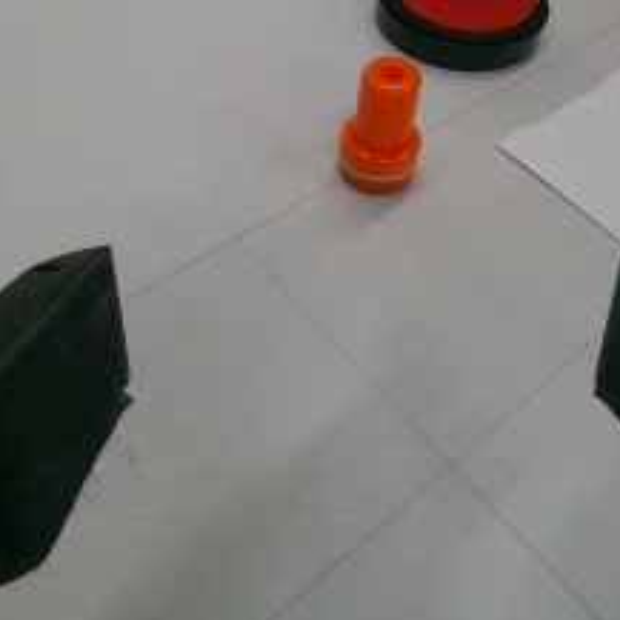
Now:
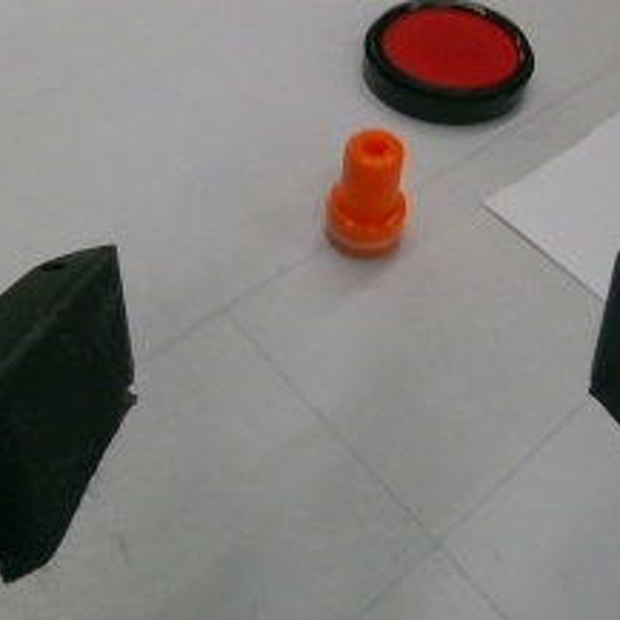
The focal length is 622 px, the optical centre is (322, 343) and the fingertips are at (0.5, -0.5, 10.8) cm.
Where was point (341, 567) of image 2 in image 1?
[354, 485]
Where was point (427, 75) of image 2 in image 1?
[440, 18]
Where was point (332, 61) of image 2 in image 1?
[344, 7]
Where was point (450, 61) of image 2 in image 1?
[464, 5]
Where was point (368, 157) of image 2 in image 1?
[385, 83]
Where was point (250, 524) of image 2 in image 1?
[261, 442]
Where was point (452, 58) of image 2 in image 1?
[466, 3]
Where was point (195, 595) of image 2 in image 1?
[206, 509]
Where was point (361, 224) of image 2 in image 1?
[375, 156]
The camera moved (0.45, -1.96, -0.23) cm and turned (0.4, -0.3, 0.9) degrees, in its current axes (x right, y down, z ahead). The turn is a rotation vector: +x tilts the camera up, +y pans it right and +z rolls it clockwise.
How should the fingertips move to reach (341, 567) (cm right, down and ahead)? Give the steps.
Match in image 1: (354, 485)
Lens distortion: small
With the camera's turn undone = (354, 485) rotated by (-0.4, 0.3, -0.9) degrees = (360, 489)
Shift in y = 489 − 567 = -78 px
Pixels from centre = 489 − 343 = 146 px
Depth = (focal length × move down − pixels from centre × move ahead) ÷ shift = (622 × (-1.96) − 146 × (-0.23)) ÷ (-78) = (-1219.12 − (-33.58)) ÷ (-78) = -1185.54 ÷ (-78) = 15.2 cm
Right of the camera = (x − centre x) × depth ÷ focal length = (341 − 322) × 15.2 ÷ 622 = 0.5 cm
Down from the camera = (y − centre y) × depth ÷ focal length = (567 − 343) × 15.2 ÷ 622 = 5.5 cm
From the fingertips = (right, down, depth) − fingertips = (0.5, 5.5, 15.2) − (0.5, -0.5, 10.8) = (0.0, 6.0, 4.4) cm
Would closing now pinch that exact spot? no
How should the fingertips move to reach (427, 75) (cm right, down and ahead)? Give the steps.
Match in image 1: (440, 18)
Lens distortion: small
With the camera's turn undone = (440, 18) rotated by (-0.4, 0.3, -0.9) degrees = (438, 21)
Shift in y = 21 − 75 = -54 px
Pixels from centre = 21 − 343 = -322 px
Depth = (focal length × move down − pixels from centre × move ahead) ÷ shift = (622 × (-1.96) − (-322) × (-0.23)) ÷ (-54) = (-1219.12 − 74.06) ÷ (-54) = -1293.18 ÷ (-54) = 23.9 cm
Right of the camera = (x − centre x) × depth ÷ focal length = (427 − 322) × 23.9 ÷ 622 = 4.0 cm
Down from the camera = (y − centre y) × depth ÷ focal length = (75 − 343) × 23.9 ÷ 622 = -10.3 cm
From the fingertips = (right, down, depth) − fingertips = (4.0, -10.3, 23.9) − (0.5, -0.5, 10.8) = (3.5, -9.8, 13.1) cm
Would closing now pinch that exact spot? no
